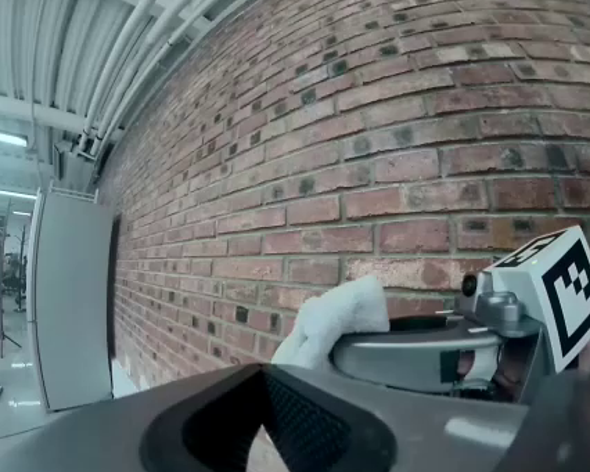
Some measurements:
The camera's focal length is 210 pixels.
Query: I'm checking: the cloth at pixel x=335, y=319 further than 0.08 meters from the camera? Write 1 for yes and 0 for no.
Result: 1
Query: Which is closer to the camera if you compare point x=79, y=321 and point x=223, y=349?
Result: point x=223, y=349
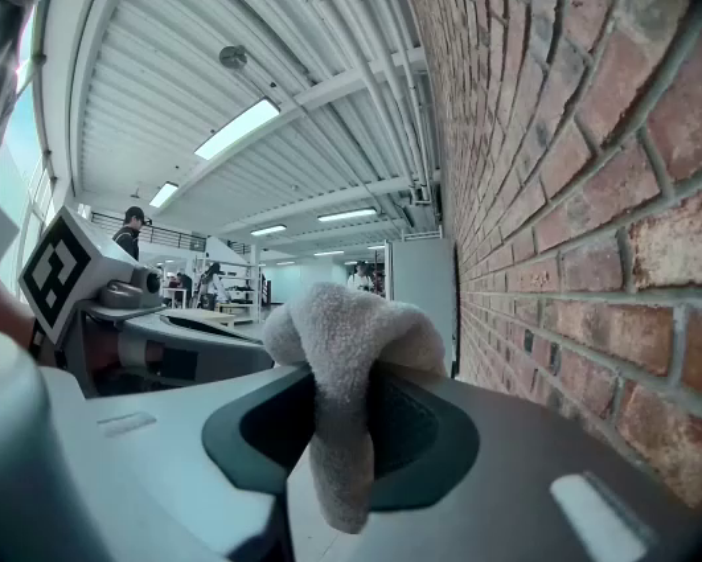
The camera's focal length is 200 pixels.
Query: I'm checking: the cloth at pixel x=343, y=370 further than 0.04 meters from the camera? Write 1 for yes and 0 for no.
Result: 1
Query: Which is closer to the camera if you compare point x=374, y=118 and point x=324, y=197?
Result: point x=374, y=118
